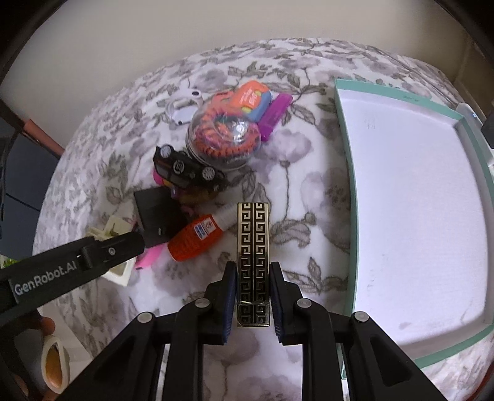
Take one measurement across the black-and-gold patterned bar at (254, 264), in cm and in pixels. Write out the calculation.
Real span ≈ 1.9 cm
Endpoints: (237, 264), (268, 264)
Span in the image = 268 - 237 = 31 px
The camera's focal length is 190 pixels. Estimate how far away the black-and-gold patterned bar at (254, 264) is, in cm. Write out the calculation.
Depth = focal length · real span / span in the image = 190 · 1.9 / 31 = 11.6 cm
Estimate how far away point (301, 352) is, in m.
0.12
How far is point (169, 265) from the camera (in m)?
0.17
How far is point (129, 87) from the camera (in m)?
0.40
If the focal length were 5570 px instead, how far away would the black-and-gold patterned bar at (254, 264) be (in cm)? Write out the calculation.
Depth = focal length · real span / span in the image = 5570 · 1.9 / 31 = 341.4 cm
